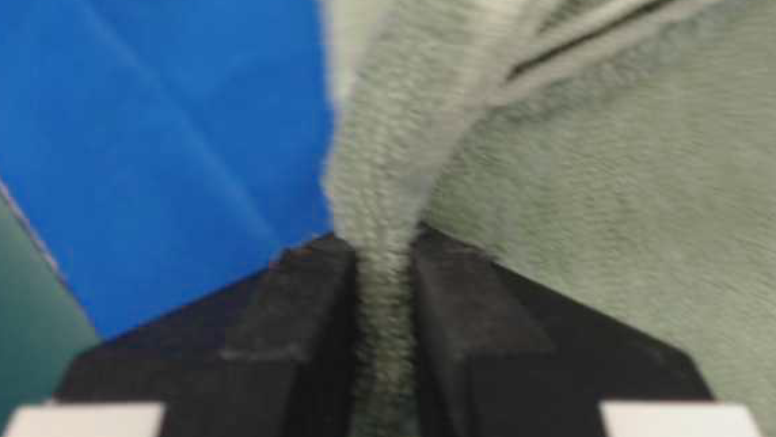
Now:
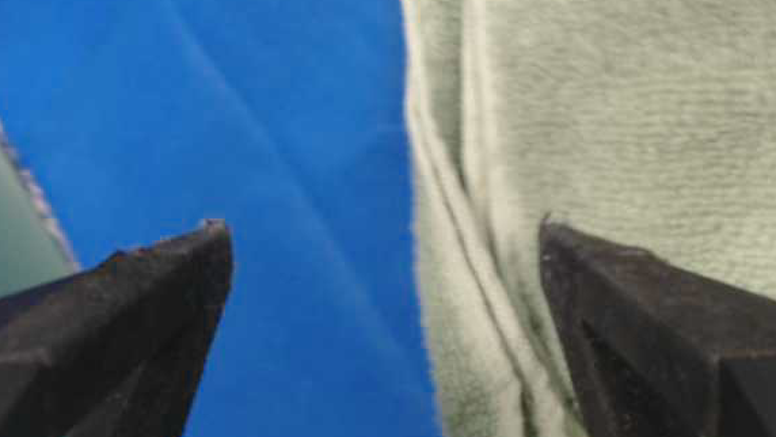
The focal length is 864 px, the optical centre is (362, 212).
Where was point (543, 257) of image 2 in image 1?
on the gripper
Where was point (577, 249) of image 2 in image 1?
on the gripper
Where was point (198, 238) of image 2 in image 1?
on the gripper
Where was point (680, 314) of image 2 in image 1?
on the gripper
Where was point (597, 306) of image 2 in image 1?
on the gripper
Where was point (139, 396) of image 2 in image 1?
on the gripper
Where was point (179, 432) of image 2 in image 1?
on the gripper
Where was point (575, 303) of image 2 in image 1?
on the gripper
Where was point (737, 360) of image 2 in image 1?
on the gripper
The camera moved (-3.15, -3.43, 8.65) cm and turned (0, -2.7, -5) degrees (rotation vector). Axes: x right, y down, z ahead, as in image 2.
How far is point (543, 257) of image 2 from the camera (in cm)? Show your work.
In image 1: it moves with the camera, so can't triangulate
Estimated depth ≈ 16.1 cm
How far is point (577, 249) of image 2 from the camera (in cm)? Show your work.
In image 1: it moves with the camera, so can't triangulate
Estimated depth ≈ 14.3 cm
